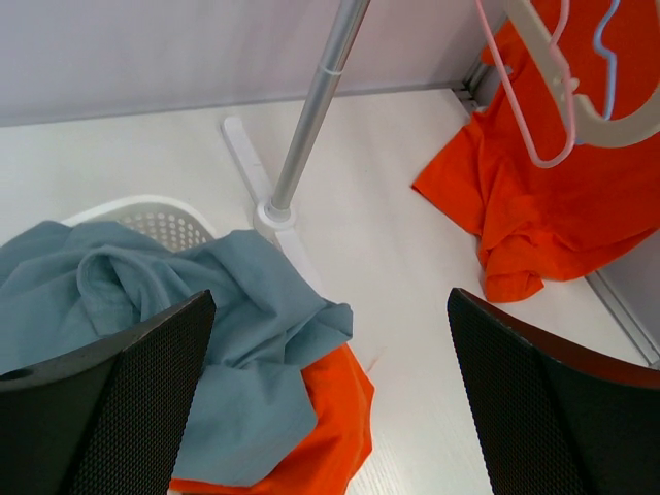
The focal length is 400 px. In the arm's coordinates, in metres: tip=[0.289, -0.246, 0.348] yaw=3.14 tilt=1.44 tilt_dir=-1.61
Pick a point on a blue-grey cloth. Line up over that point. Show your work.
Blue-grey cloth: pixel (78, 284)
Where the gripper would land: (273, 401)
Offset right in the picture ≈ -0.156 m
Offset up in the picture ≈ 0.078 m
Picture right, in the arm's axes = (cos(yaw), sin(yaw)) = (cos(3.14), sin(3.14)) = (-1.000, 0.002)
Picture up, in the arm's axes = (-sin(yaw), cos(yaw)) = (-0.002, -1.000)
Move = offset right * picture right + offset up * picture up = -0.156 * (-1.000, 0.002) + 0.078 * (-0.002, -1.000) = (0.156, -0.078) m
Target = tip + move = (0.289, -0.246) + (0.156, -0.078) = (0.445, -0.324) m
Distance to move = sqrt(0.156^2 + (-0.078)^2) = 0.174 m
Already lined up (within 0.02 m)? 0.174 >= 0.02, so no
